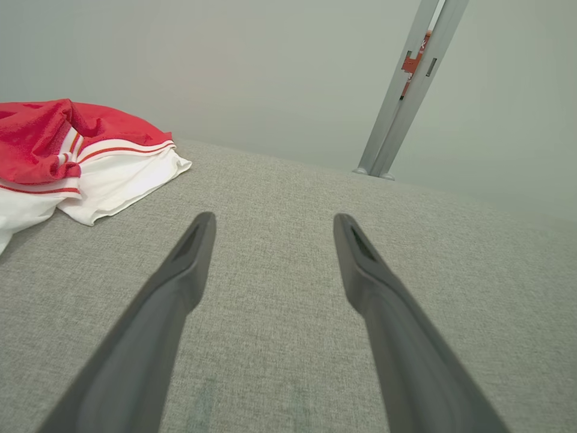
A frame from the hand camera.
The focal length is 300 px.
Input: Work out how far point (421, 325) is from the camera's viewpoint. Measure in meters.
Output: 0.067
Input: Can you tell me whether point (323, 64) or point (539, 165) is closer to the camera?
Output: point (323, 64)
Input: Check whether point (168, 238) lies at a greater depth than point (51, 83). (yes/no)
Output: No.
Input: distance camera point (344, 76)
Measure in meters.
Output: 0.593
Input: Range to point (427, 141)? Measure in meters.
Output: 0.672
Input: Say how far point (168, 238) is from point (323, 64). Measure in meters.
Output: 0.506
